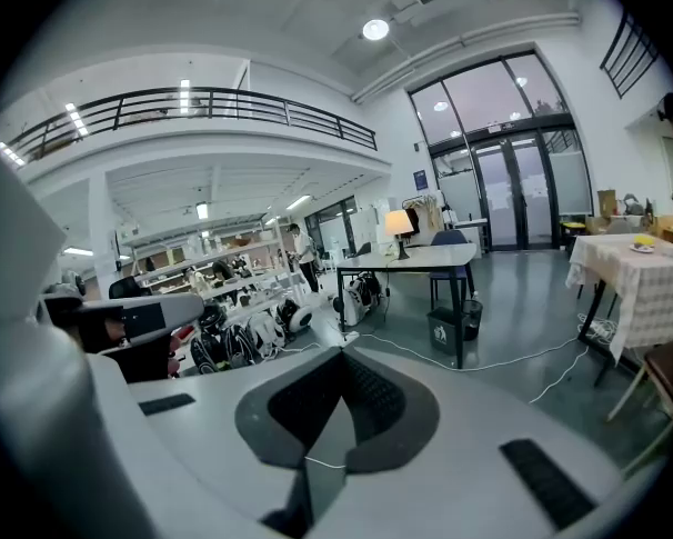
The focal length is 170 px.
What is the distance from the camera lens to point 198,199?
9.000 ft

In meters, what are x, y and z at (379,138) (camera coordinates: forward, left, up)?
(3.763, -1.132, 3.532)

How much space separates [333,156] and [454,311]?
3.034m

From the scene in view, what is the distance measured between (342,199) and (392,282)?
141.51 inches

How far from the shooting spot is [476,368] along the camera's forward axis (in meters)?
0.825

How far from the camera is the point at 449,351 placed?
1.030 metres

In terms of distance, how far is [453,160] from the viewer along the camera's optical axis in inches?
115.43

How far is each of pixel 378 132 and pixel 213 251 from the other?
4760 mm

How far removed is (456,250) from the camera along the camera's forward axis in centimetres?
106.8

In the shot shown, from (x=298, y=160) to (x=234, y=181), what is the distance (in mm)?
1483

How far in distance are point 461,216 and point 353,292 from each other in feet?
10.822

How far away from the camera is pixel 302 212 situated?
6386 millimetres

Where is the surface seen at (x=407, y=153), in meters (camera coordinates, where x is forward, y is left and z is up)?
(3.434, -1.709, 2.823)

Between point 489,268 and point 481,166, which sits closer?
point 489,268

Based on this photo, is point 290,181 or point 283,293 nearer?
point 283,293

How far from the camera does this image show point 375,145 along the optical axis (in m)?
3.868

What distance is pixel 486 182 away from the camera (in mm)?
2591

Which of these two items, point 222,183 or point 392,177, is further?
point 392,177

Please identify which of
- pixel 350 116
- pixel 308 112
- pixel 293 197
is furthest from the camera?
pixel 293 197

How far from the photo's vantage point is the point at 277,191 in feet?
13.728

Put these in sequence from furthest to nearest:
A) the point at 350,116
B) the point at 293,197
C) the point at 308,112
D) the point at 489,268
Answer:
1. the point at 293,197
2. the point at 350,116
3. the point at 308,112
4. the point at 489,268

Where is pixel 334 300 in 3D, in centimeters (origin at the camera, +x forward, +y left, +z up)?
(188.8, 1.9, -35.2)

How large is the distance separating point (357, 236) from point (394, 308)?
126.50 inches
